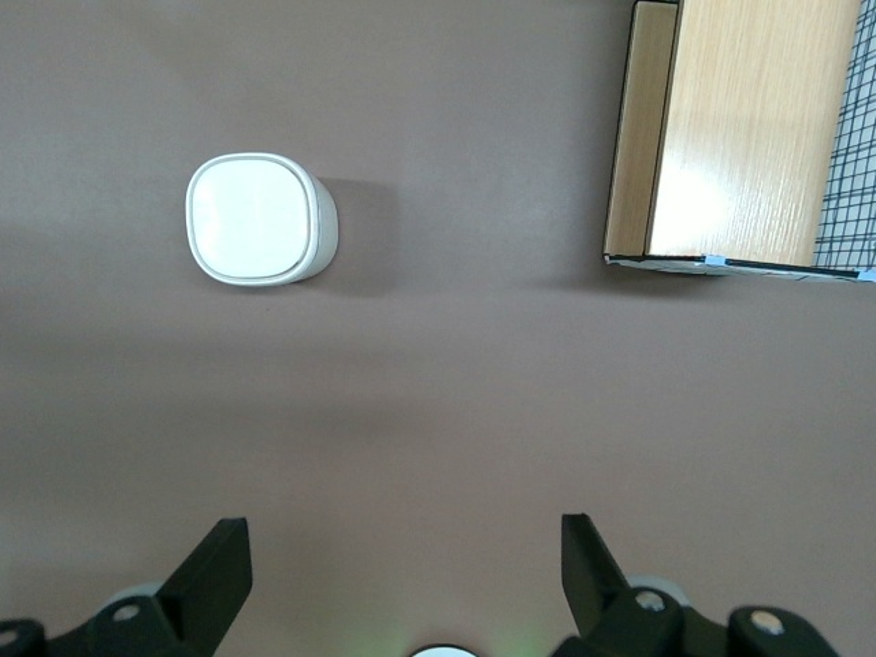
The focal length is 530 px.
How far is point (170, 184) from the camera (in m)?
0.640
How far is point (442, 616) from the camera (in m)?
0.723
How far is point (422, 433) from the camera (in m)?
0.683
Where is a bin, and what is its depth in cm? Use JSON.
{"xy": [258, 218], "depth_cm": 52.0}
